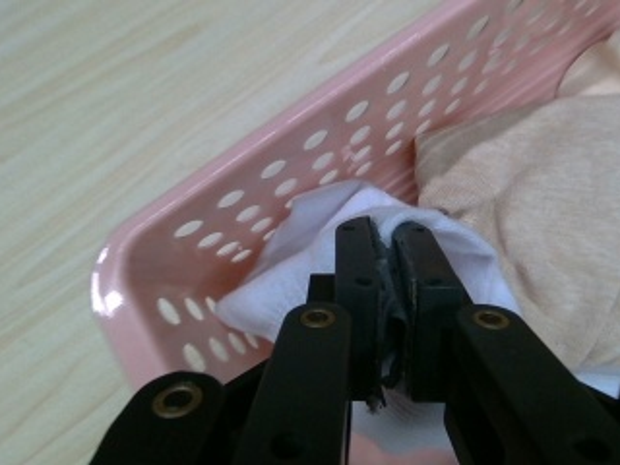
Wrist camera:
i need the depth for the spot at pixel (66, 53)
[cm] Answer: approx. 23.1 centimeters
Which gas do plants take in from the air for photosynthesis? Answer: Carbon dioxide.
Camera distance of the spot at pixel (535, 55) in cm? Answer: approx. 17.6 centimeters
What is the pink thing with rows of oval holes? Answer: It's a plastic basket.
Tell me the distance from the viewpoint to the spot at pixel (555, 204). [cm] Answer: approx. 15.0 centimeters
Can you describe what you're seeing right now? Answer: My black gripper is holding a pale white cloth inside a pink plastic basket with beige fabric beside it, all on a light wood-grain surface.
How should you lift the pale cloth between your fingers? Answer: I should keep a firm grip and raise it slowly so it doesn't snag or drag the other fabric along.
